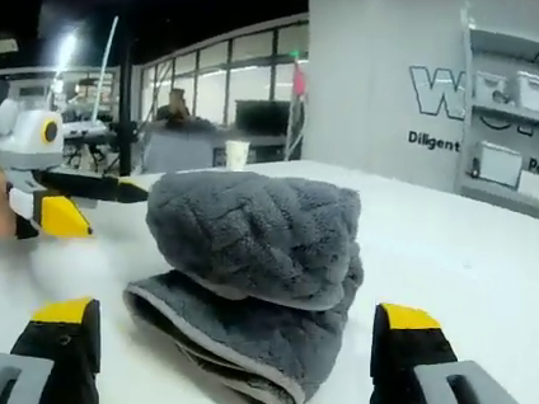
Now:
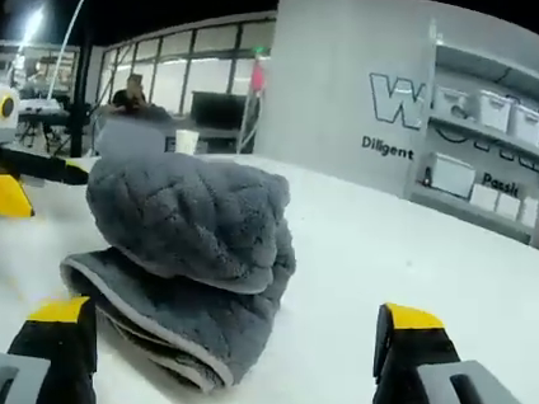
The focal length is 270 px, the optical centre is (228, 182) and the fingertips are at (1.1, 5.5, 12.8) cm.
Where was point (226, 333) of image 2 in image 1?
[300, 353]
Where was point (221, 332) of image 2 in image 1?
[295, 352]
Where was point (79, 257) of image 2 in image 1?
[144, 283]
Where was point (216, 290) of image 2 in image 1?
[288, 309]
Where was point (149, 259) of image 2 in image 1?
[219, 283]
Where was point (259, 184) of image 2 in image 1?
[334, 201]
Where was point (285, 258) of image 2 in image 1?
[353, 270]
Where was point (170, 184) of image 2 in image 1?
[240, 206]
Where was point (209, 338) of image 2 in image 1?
[283, 360]
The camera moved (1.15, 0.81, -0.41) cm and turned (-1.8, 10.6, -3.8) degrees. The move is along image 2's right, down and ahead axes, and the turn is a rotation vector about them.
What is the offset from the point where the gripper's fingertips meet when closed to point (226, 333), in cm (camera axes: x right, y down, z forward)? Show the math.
In image 1: (300, 353)
Lens distortion: too large to triangulate
Depth by eye ≈ 14.4 cm
Right of the camera ≈ -0.1 cm
Down from the camera ≈ 9.1 cm
Offset = (right, down, depth) - fingertips = (-0.1, 9.1, 14.4) - (1.1, 5.5, 12.8) = (-1.2, 3.6, 1.6) cm
Between the fingers? no
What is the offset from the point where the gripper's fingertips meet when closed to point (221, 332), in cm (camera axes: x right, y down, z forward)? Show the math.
In image 1: (295, 352)
Lens distortion: too large to triangulate
Depth by eye ≈ 14.3 cm
Right of the camera ≈ -0.4 cm
Down from the camera ≈ 8.9 cm
Offset = (right, down, depth) - fingertips = (-0.4, 8.9, 14.3) - (1.1, 5.5, 12.8) = (-1.5, 3.4, 1.5) cm
Between the fingers? no
